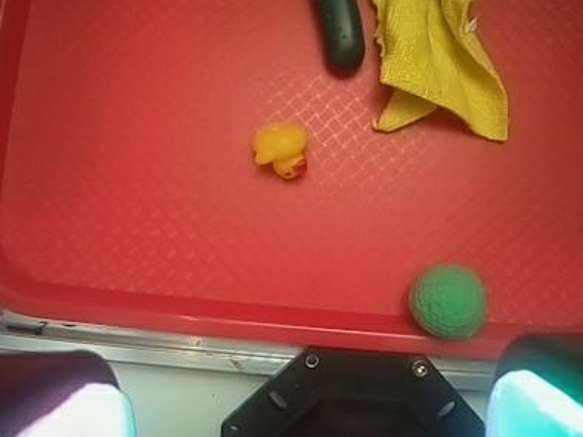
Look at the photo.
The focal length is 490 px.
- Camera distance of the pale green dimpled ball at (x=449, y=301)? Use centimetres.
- 25.9 centimeters
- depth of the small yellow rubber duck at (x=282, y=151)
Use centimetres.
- 27.9 centimeters
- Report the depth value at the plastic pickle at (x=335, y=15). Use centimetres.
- 28.0 centimeters
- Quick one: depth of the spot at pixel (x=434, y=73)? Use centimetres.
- 27.9 centimeters
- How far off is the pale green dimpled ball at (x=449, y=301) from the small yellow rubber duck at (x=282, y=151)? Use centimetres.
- 12.3 centimeters
